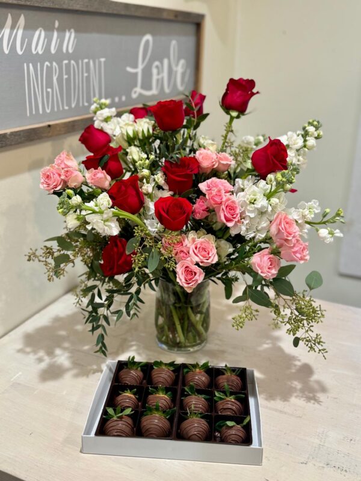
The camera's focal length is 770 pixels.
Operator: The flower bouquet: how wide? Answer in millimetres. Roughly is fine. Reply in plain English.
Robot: Close to 459 mm.
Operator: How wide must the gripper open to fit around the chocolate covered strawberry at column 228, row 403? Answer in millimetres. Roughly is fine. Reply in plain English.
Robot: Roughly 35 mm.
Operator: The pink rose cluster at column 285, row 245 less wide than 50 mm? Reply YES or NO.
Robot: NO
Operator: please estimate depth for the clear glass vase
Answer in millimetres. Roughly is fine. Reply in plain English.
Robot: I'd estimate 1289 mm.
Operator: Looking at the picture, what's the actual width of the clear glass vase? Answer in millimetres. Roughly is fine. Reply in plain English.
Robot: About 106 mm, judging by the image.
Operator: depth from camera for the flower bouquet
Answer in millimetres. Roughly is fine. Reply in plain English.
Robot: I'd estimate 1108 mm.
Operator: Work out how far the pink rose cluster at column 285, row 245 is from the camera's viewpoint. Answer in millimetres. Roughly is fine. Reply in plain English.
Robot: Looks like 1128 mm.
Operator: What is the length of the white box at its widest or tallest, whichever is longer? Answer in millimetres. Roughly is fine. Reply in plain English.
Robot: I make the white box about 246 mm.
